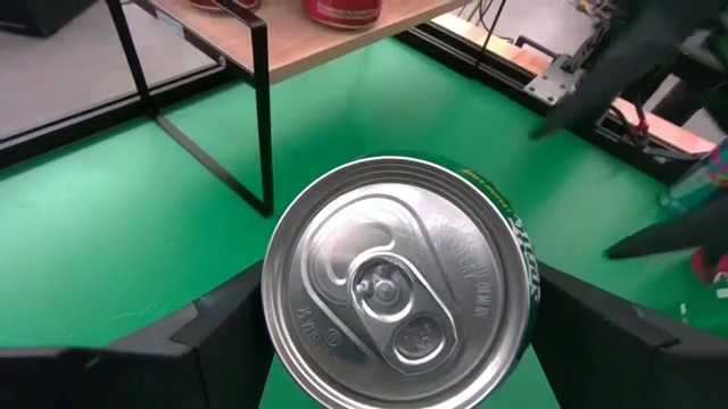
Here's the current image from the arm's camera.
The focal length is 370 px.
Query: What's the straight-line gap from fingertip to the can seen at (400, 285)?
Result: The gap from the gripper tips to the can seen at (400, 285) is around 0.031m.
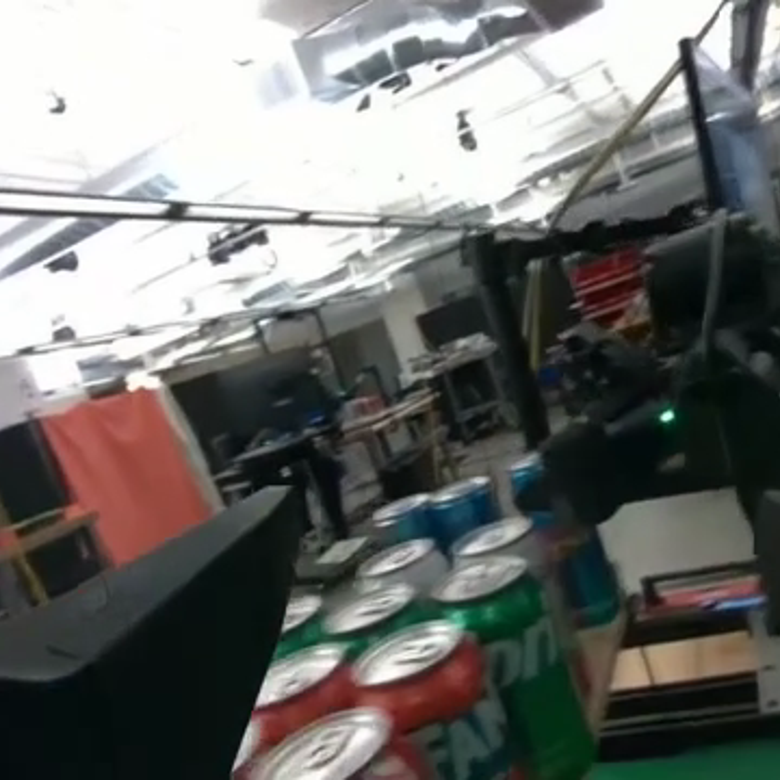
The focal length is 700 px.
Query: What's the straight-line gap from fingertip to the red Coca-Cola can seen at (308, 692)?
Result: The gap from the gripper tips to the red Coca-Cola can seen at (308, 692) is around 0.256m.
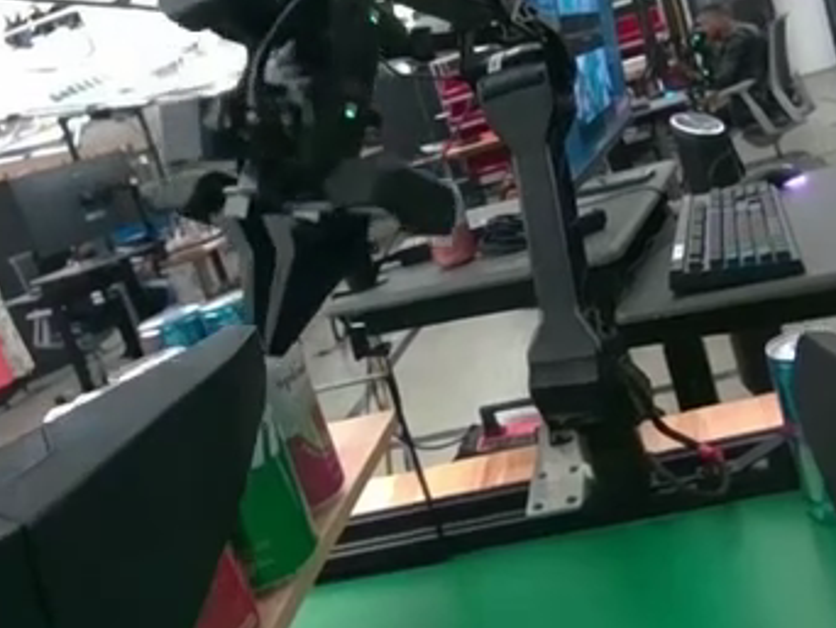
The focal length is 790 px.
Query: What's the straight-line gap from fingertip to the green can seen at (275, 536)?
Result: The gap from the gripper tips to the green can seen at (275, 536) is around 0.394m.
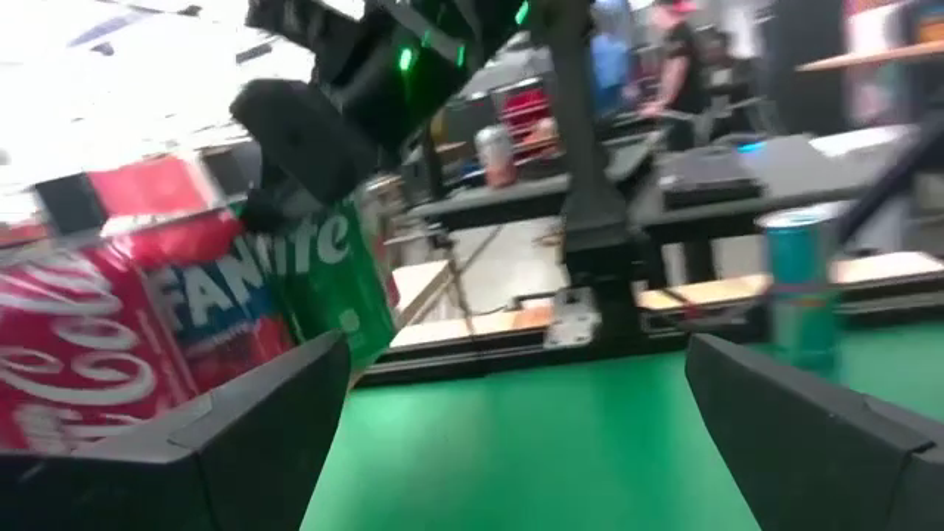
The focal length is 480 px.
Query: What's the straight-line gap from fingertip to the green Sprite can seen at (319, 260)?
Result: The gap from the gripper tips to the green Sprite can seen at (319, 260) is around 0.215m.
